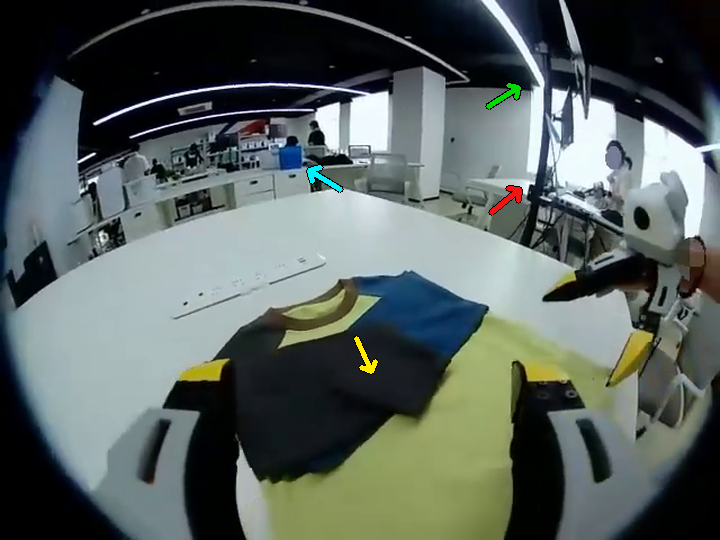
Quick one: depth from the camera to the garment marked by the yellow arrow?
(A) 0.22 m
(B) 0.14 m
(A)
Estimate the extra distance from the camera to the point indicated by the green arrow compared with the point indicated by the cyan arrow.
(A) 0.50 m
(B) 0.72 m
(B)
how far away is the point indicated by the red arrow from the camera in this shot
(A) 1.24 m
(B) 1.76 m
(B)
